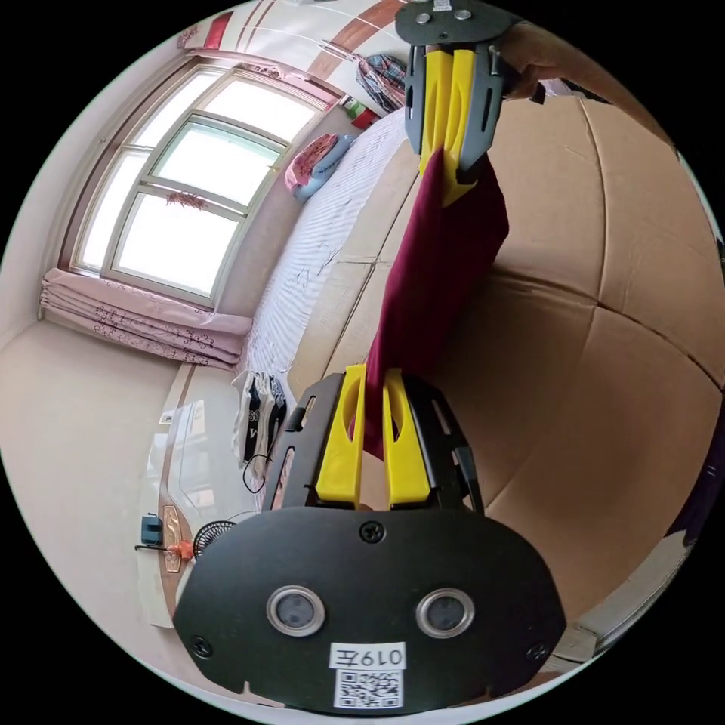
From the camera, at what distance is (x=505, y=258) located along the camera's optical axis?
0.291 metres

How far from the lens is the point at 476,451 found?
0.282 m

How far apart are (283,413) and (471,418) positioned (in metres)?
0.828

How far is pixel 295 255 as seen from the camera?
4.930ft

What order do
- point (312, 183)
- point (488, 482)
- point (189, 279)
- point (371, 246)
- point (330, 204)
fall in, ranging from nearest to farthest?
point (488, 482), point (371, 246), point (330, 204), point (312, 183), point (189, 279)

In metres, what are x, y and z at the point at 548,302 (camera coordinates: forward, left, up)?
(0.237, -0.268, 0.097)

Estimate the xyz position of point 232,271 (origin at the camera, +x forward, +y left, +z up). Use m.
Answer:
(1.989, 1.526, 1.095)

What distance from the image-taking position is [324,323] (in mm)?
762

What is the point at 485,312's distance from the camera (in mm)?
314

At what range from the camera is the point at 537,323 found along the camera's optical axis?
0.248 m

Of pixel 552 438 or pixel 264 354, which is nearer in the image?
pixel 552 438

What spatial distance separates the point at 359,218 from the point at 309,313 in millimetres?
484

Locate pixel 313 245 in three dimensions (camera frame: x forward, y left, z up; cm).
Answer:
(123.1, 35.5, 80.2)

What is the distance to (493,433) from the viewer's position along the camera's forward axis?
0.885ft

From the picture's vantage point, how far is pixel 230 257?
1.970 metres

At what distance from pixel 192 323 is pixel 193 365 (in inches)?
18.71

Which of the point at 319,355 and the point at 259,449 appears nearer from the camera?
the point at 319,355

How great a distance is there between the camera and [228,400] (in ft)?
5.575

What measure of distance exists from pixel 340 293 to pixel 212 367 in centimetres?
214.2

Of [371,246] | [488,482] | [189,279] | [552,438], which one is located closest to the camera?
[552,438]

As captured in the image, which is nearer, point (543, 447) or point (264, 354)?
point (543, 447)

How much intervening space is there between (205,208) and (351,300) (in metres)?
2.710

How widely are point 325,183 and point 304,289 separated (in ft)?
4.546
